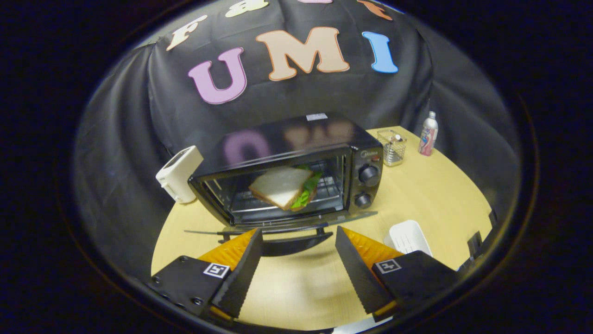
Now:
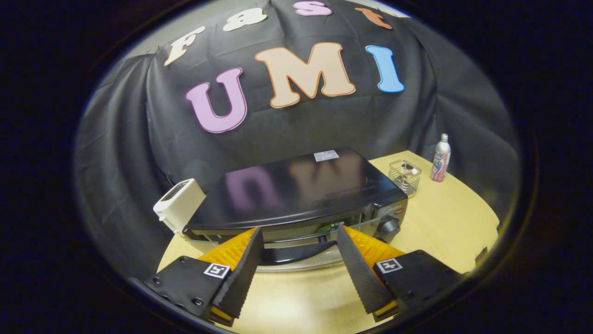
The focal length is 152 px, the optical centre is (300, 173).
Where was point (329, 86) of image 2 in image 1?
[324, 63]
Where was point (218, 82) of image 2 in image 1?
[220, 60]
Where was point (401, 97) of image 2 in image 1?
[394, 77]
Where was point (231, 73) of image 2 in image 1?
[232, 52]
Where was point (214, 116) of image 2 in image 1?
[215, 89]
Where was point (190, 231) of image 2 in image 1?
[194, 180]
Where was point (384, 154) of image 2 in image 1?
[375, 127]
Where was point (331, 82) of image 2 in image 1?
[327, 60]
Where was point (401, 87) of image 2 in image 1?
[395, 69]
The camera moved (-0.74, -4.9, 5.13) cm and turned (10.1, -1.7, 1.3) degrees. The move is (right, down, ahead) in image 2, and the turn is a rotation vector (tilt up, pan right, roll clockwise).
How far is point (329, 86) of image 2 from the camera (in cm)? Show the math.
Same point in image 1: (324, 63)
Lens distortion: too large to triangulate
Depth by eye ≈ 50.5 cm
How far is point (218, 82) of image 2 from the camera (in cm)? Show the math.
Same point in image 1: (220, 60)
Lens distortion: too large to triangulate
Depth by eye ≈ 46.5 cm
